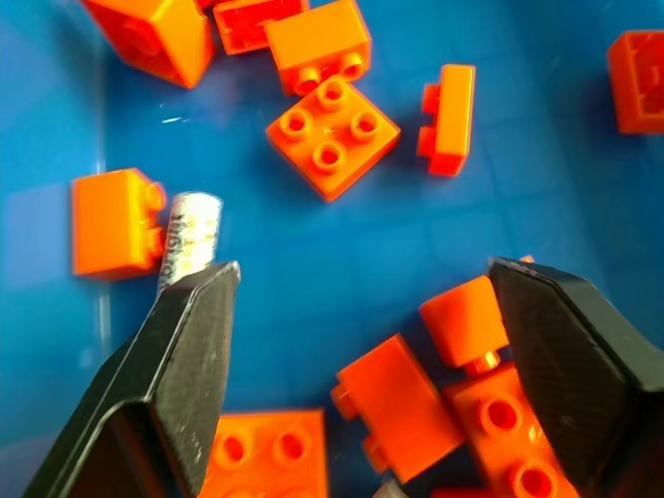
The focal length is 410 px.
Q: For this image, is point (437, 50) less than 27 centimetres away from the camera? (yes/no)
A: Yes.
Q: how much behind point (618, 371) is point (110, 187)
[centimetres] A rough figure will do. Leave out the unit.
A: 6
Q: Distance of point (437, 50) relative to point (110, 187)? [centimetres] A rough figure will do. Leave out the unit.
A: 11
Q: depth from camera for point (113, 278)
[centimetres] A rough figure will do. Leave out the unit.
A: 12
